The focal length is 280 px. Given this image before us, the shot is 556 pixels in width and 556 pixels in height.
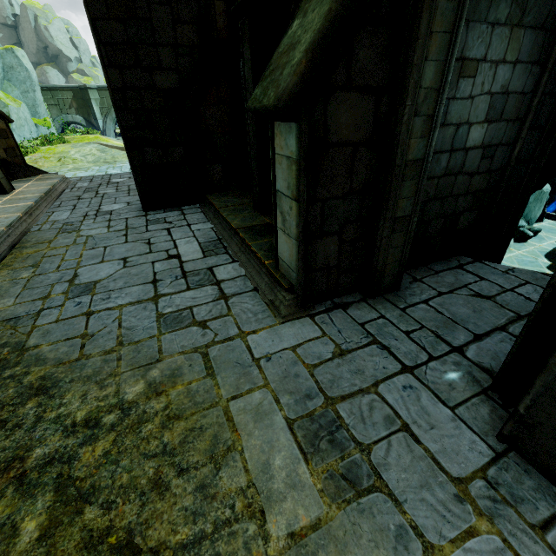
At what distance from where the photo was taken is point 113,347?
336 cm

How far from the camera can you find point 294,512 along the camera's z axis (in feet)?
6.35

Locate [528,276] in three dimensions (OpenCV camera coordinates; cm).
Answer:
(399, -2, 443)

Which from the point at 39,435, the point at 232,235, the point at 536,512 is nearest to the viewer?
the point at 536,512

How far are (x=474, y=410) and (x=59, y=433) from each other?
374 cm

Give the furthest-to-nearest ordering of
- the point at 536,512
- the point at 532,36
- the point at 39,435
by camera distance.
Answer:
the point at 532,36 → the point at 39,435 → the point at 536,512

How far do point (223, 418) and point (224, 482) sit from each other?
0.51m

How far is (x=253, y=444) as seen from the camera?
7.68 ft

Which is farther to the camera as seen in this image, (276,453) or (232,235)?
(232,235)

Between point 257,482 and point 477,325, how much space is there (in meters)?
3.16

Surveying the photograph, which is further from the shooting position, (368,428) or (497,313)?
(497,313)

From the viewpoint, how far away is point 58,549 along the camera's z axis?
5.77 ft

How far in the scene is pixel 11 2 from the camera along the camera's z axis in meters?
46.1

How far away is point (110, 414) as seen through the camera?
2.61m

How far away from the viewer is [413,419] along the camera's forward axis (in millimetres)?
2488

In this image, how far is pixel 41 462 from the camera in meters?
2.27

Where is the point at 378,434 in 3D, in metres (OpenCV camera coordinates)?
(0.86, 1.35, 2.39)

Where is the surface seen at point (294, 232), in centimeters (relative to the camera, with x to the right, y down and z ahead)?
(20, -58, 351)

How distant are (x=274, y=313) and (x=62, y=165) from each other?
1833 cm

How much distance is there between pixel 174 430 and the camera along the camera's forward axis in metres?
2.46

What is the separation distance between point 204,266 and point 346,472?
12.6 feet

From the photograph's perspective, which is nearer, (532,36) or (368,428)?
(368,428)

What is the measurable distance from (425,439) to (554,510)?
2.70ft
